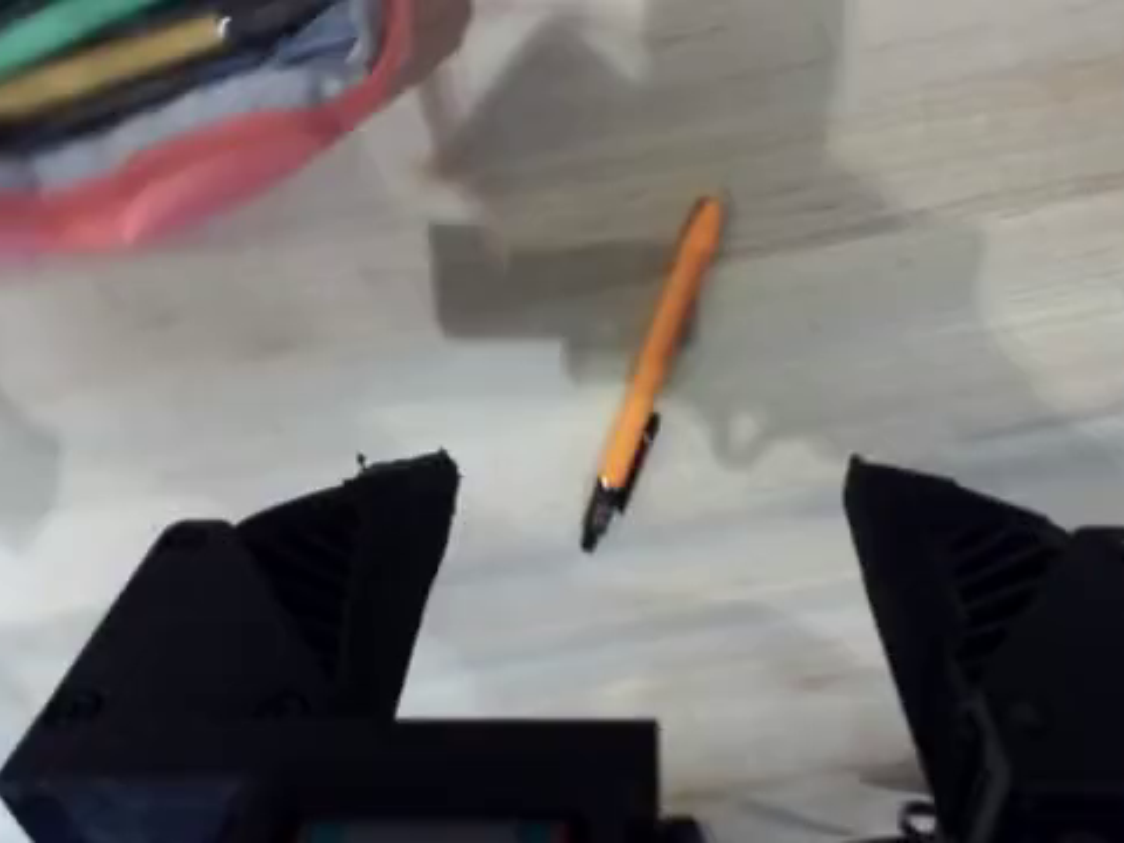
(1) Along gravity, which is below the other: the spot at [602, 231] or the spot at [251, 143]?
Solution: The spot at [602, 231].
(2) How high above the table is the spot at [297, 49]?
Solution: 2.8 cm.
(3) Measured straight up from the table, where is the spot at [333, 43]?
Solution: 2.5 cm.
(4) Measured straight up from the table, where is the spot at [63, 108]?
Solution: 3.2 cm.
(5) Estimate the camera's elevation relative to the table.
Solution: 29.0 cm.
